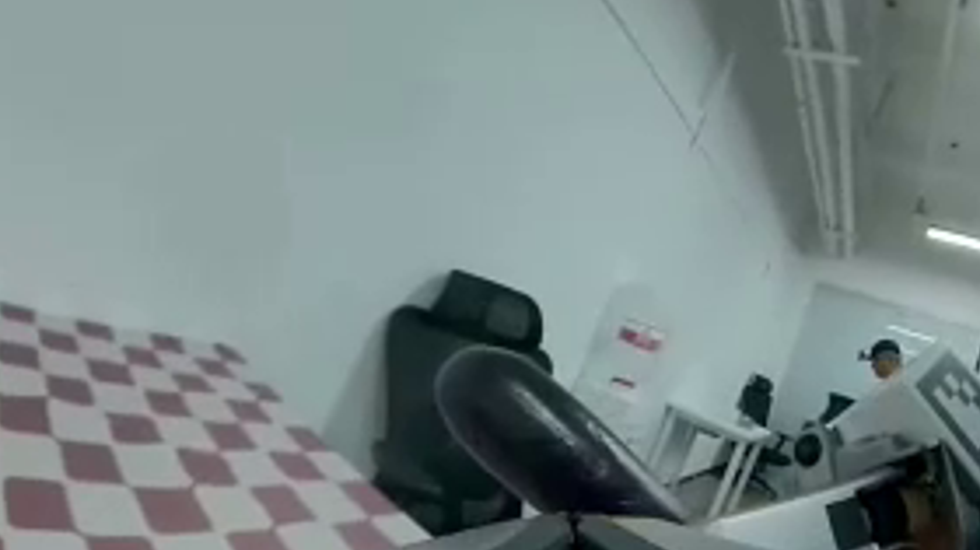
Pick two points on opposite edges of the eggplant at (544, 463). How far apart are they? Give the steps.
True size: about 4.1 cm
Edge pixels: (517, 495), (591, 411)
Size in the image = sqrt((591 - 517)^2 + (495 - 411)^2) = 112 px
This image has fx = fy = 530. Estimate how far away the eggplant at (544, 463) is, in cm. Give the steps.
Distance = focal length * true size / size in the image = 530 * 4.1 / 112 = 19.4 cm
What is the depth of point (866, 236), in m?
5.014
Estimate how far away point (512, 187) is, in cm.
159.9
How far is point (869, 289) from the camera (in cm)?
488.2
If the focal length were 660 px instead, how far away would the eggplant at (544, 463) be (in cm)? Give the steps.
Distance = focal length * true size / size in the image = 660 * 4.1 / 112 = 24.2 cm
